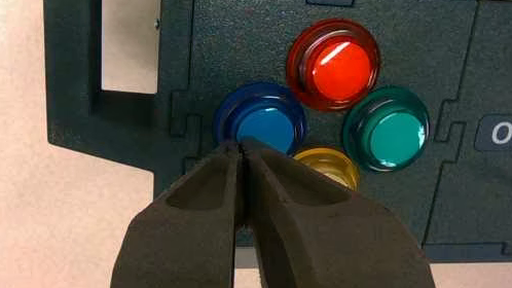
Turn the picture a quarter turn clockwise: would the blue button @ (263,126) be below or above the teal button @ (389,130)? above
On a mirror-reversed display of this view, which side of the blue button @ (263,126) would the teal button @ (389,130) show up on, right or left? left
